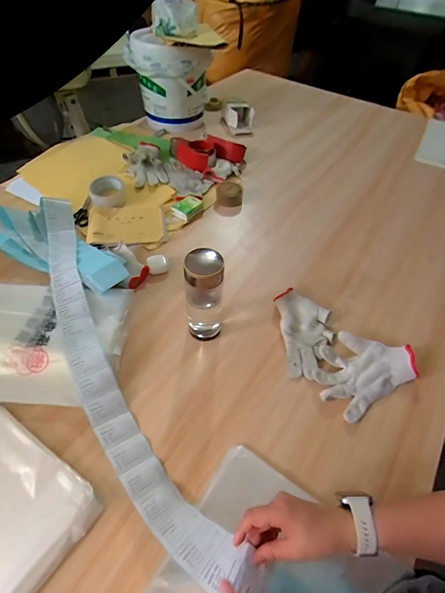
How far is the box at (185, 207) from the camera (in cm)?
84.5
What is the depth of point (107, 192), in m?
0.824
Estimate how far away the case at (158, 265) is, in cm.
72.8
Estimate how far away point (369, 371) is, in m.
0.559
